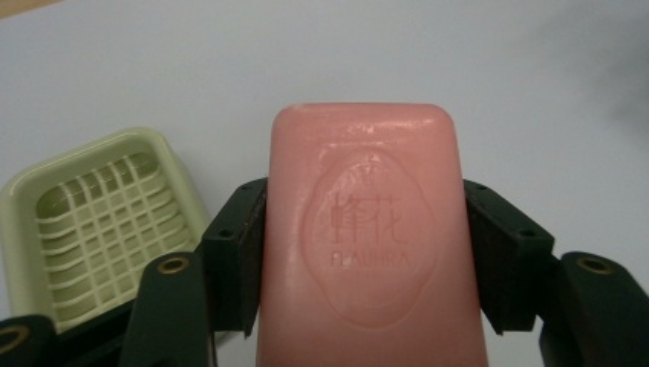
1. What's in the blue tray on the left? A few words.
The tray is pale green, and empty.
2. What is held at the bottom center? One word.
Soap
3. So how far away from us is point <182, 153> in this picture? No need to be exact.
22 cm
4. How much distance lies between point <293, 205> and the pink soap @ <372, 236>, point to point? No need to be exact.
2 cm
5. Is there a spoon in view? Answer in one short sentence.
No, there is no spoon in view.
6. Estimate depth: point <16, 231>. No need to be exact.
16 cm
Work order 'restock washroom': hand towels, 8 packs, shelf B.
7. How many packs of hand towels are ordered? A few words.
8 packs
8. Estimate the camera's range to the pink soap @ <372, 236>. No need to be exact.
8 cm
